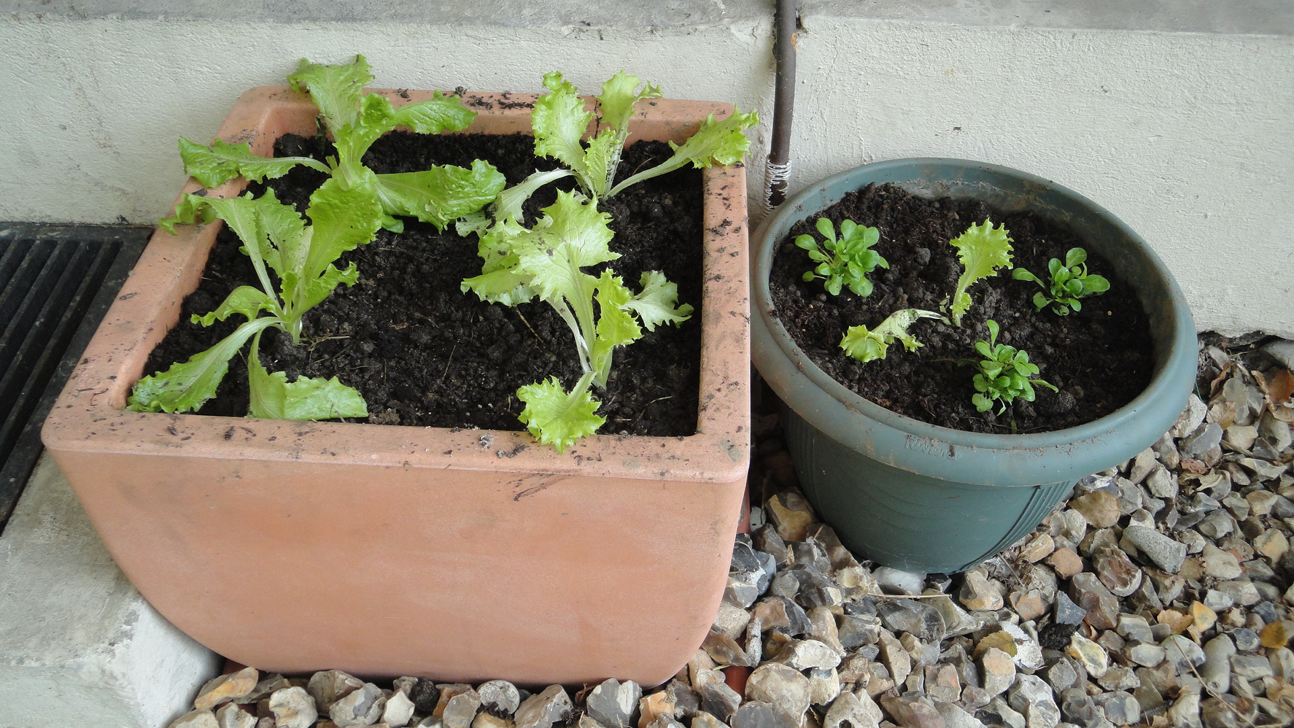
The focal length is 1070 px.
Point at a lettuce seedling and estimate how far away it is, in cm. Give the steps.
Position in the image: (356, 139)
Endpoints: (182, 139), (503, 178)
Apparent span = √((503 − 182)² + (178 − 139)²) = 323 px
Actual span ≈ 20.4 cm
Depth = focal length × actual span / apparent span = 1070 × 20.4 / 323 = 67.6 cm
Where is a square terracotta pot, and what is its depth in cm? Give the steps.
Position in the image: (416, 493)
Endpoints: (64, 472), (736, 508)
Apparent span = √((736 − 64)² + (508 − 472)²) = 673 px
Actual span ≈ 36.7 cm
Depth = focal length × actual span / apparent span = 1070 × 36.7 / 673 = 58.3 cm
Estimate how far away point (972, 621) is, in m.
0.77
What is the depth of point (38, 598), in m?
0.64
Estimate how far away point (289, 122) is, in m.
0.74
